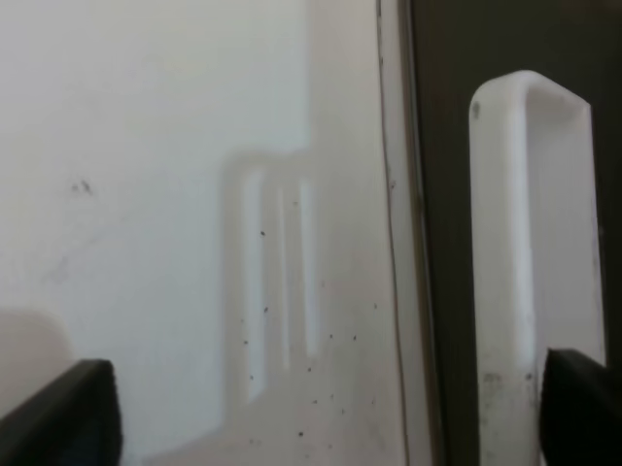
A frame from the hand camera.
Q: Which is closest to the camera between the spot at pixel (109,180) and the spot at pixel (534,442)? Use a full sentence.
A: Between the spot at pixel (109,180) and the spot at pixel (534,442), the one closer to the camera is the spot at pixel (534,442).
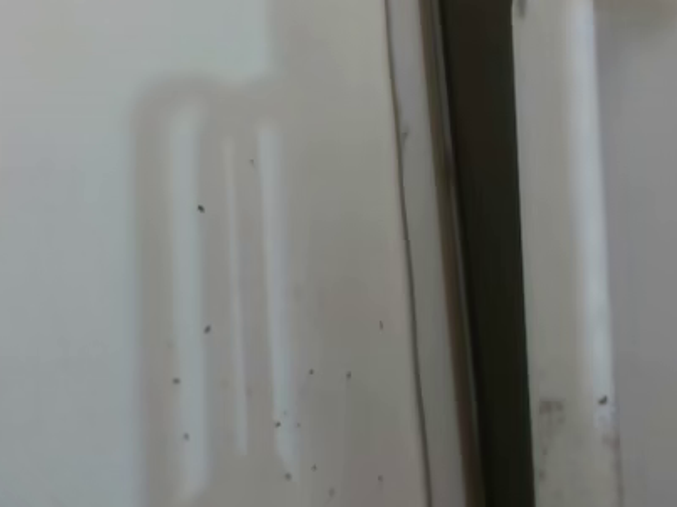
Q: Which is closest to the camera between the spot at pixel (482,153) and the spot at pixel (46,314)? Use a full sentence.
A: Between the spot at pixel (482,153) and the spot at pixel (46,314), the one closer to the camera is the spot at pixel (46,314).
